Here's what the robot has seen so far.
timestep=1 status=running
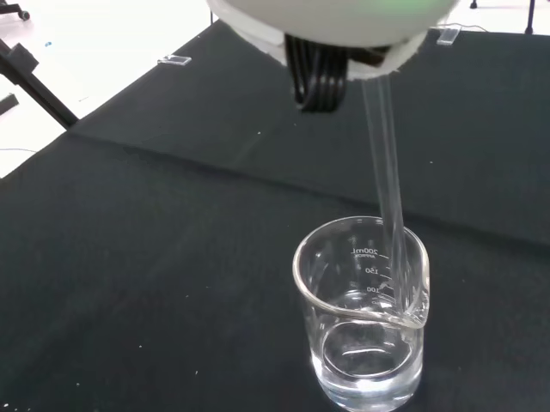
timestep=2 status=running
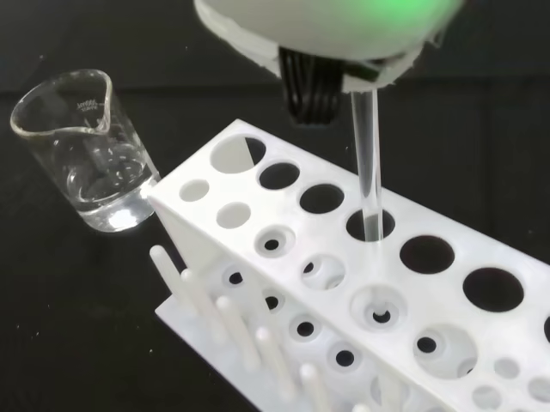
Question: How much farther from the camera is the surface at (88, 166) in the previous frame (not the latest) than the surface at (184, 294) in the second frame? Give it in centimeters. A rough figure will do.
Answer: 25 cm

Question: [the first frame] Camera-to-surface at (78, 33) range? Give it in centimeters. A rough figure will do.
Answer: 302 cm

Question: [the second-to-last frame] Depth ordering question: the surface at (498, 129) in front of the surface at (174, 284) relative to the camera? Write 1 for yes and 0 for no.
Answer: 0

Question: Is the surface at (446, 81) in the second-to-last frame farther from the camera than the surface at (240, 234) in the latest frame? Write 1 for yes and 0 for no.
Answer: 1

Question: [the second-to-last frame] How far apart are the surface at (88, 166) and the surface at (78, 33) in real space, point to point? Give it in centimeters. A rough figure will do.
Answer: 281 cm

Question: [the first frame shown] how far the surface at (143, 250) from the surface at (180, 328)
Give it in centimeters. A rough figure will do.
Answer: 9 cm

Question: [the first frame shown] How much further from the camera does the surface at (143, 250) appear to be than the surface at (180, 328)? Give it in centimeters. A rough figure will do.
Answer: 7 cm

